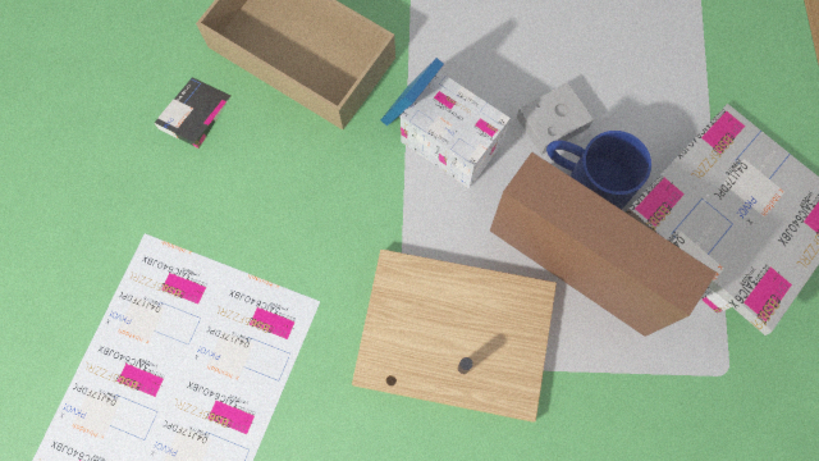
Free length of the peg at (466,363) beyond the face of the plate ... 4.6 centimeters
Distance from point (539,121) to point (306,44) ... 28.7 centimeters
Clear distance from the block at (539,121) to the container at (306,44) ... 15.8 centimeters
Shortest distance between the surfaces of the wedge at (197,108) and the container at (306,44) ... 3.5 centimeters
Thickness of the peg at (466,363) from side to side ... 1.3 centimeters
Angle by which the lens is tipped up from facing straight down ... 15°
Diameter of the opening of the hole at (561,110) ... 1.6 centimeters
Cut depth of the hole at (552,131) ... 0.5 centimeters
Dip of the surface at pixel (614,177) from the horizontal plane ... 0°
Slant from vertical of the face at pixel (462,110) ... 90°
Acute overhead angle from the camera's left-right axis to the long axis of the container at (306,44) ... 33°
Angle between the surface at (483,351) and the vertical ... 90°
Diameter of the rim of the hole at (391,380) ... 1.1 centimeters
